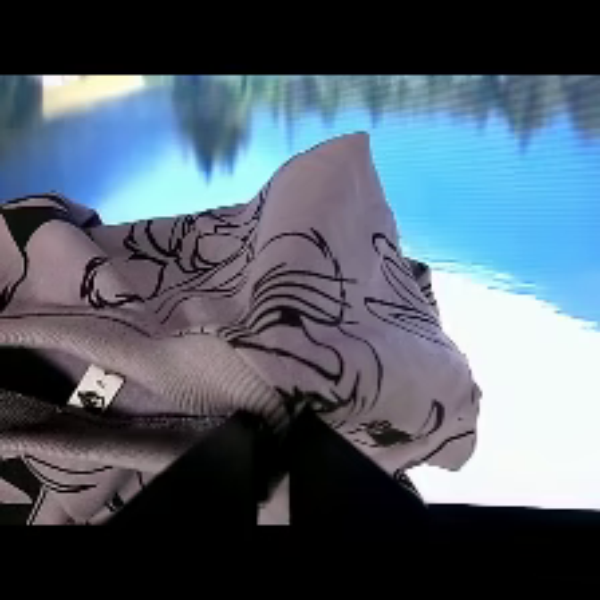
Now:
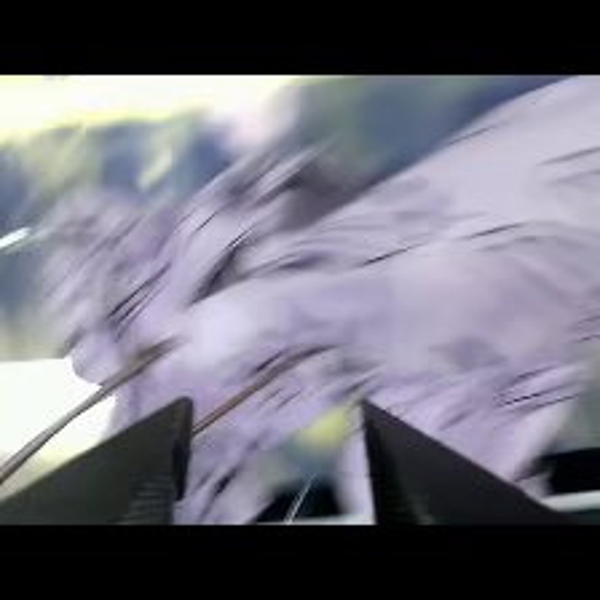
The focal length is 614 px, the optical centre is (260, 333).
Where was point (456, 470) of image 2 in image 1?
on the gripper
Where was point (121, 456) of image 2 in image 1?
on the gripper
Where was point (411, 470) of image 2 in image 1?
on the gripper
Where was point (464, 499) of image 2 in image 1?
on the gripper
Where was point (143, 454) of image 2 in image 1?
on the gripper
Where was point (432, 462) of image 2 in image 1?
on the gripper
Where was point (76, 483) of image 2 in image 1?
on the gripper
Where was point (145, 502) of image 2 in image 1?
on the gripper
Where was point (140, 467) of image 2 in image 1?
on the gripper
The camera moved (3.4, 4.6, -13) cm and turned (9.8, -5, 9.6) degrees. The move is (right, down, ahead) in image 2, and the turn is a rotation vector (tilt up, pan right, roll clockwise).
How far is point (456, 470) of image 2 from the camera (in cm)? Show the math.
Match in image 1: it moves with the camera, so can't triangulate
Depth by eye ≈ 14.9 cm
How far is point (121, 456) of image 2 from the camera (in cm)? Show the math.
Match in image 1: it moves with the camera, so can't triangulate
Depth by eye ≈ 15.3 cm
